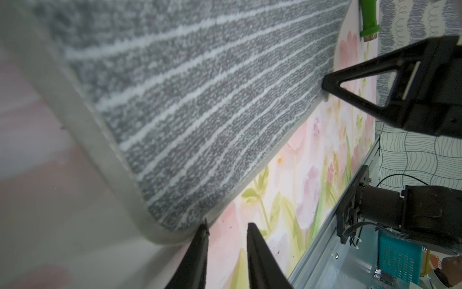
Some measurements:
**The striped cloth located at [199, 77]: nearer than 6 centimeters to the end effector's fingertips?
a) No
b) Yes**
a

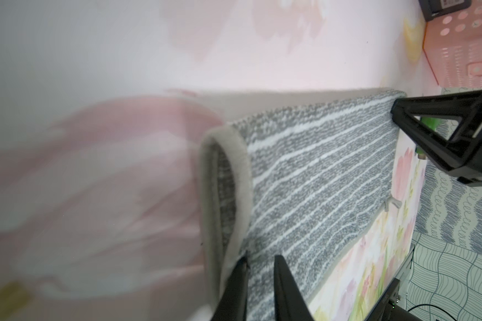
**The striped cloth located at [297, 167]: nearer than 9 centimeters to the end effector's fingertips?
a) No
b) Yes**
b

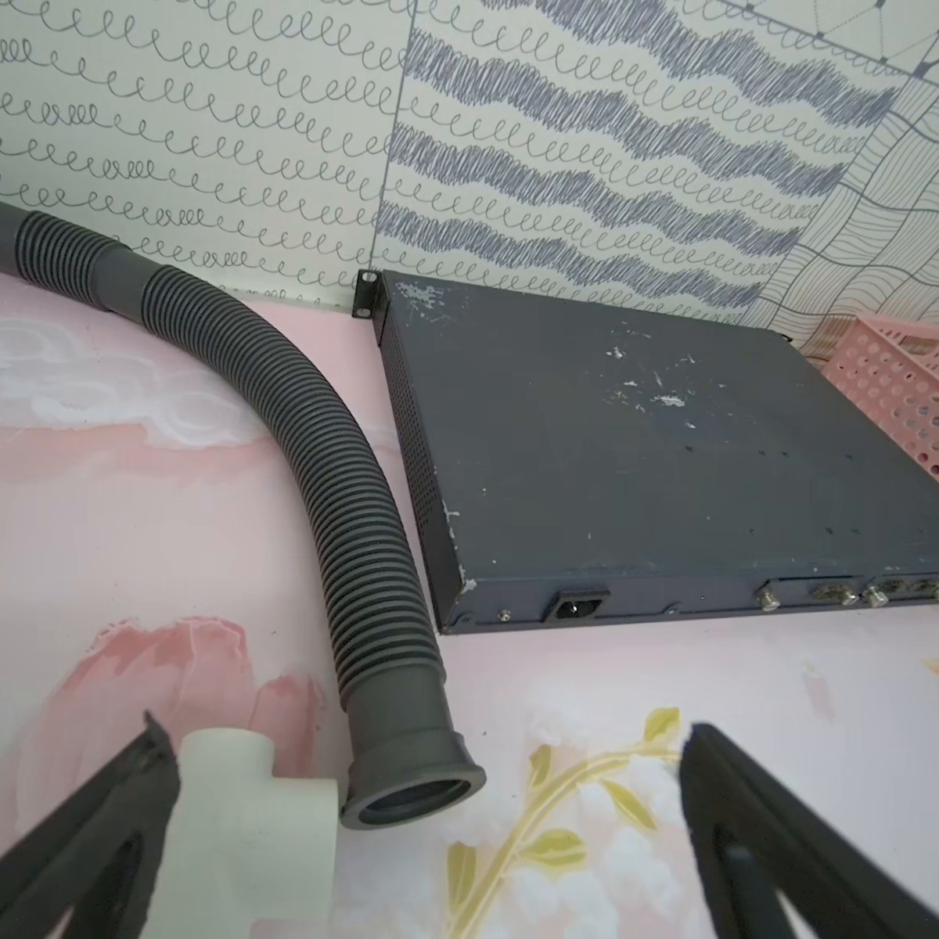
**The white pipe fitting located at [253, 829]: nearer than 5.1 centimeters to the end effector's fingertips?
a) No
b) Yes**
a

